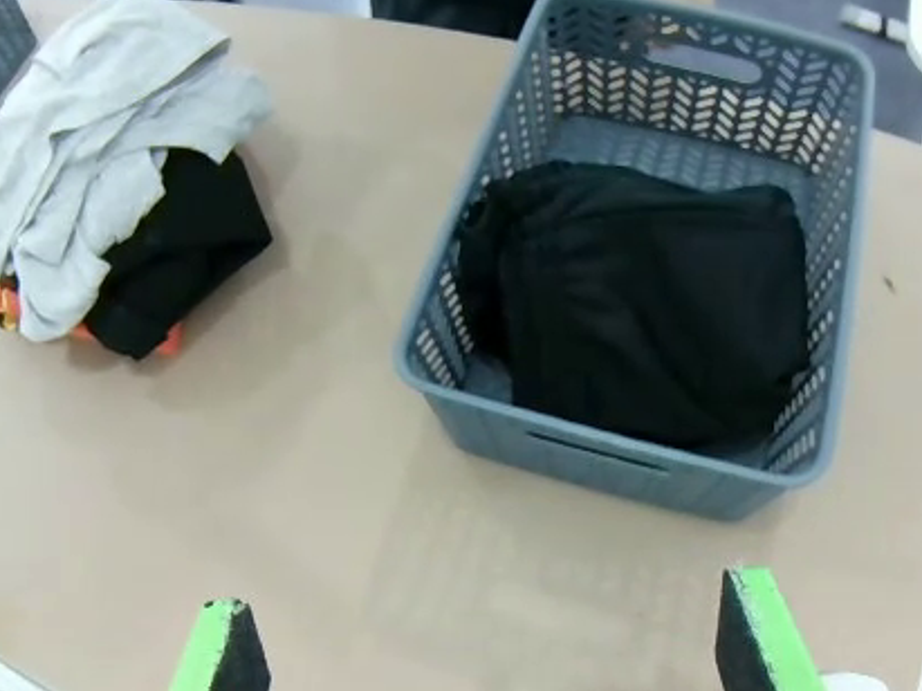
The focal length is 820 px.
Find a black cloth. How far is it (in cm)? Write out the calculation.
Location: (640, 299)
Opposite edges: (461, 285), (806, 327)
Apparent span = sqrt((806 - 461)**2 + (327 - 285)**2) = 348 px
Physical span ~ 19.4 cm
Distance = focal length * physical span / apparent span = 820 * 19.4 / 348 = 45.7 cm
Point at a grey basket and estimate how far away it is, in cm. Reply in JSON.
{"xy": [685, 95], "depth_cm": 55.6}
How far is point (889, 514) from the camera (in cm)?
48.6
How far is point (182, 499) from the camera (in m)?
0.51
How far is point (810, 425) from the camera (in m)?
0.41
